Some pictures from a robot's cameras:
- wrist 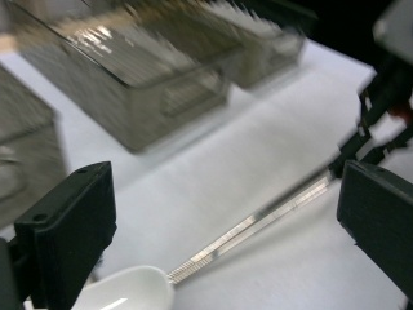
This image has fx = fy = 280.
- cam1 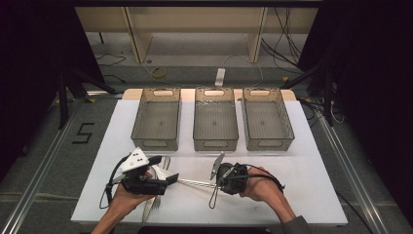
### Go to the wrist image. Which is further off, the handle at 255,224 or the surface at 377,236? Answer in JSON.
{"result": "handle at 255,224"}

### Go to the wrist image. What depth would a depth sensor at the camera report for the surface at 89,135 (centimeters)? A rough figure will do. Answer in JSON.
{"result_cm": 28}

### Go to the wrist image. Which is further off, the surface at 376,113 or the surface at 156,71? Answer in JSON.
{"result": "surface at 156,71"}

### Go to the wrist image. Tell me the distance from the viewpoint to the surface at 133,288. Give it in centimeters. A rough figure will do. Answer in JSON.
{"result_cm": 18}

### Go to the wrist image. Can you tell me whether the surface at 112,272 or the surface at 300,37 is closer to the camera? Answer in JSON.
{"result": "surface at 112,272"}

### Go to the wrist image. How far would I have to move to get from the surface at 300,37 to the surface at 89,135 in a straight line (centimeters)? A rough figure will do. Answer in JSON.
{"result_cm": 32}

